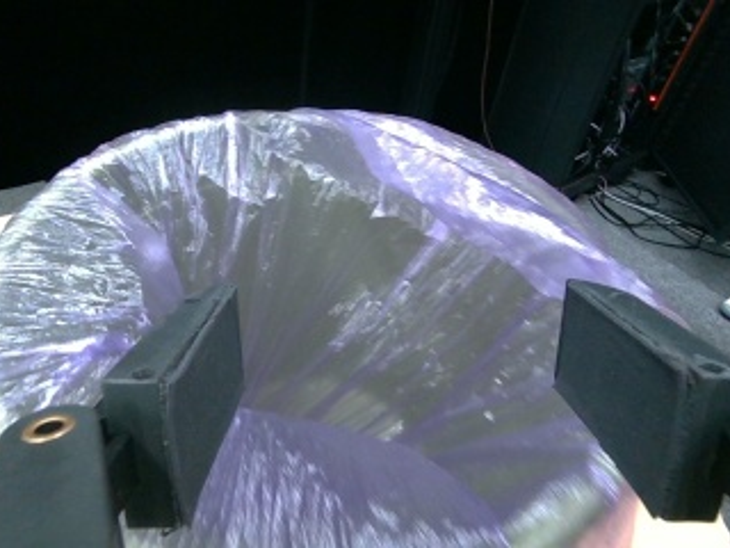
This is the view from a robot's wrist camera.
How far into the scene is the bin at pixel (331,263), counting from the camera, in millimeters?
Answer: 226 mm.
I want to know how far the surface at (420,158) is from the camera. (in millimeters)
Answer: 227 mm.
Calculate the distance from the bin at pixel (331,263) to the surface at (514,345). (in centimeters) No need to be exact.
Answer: 9 cm.
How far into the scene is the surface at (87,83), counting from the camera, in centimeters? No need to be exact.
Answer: 110 cm.
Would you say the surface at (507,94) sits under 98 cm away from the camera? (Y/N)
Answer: N.
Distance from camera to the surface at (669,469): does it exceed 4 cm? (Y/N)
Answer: Y.
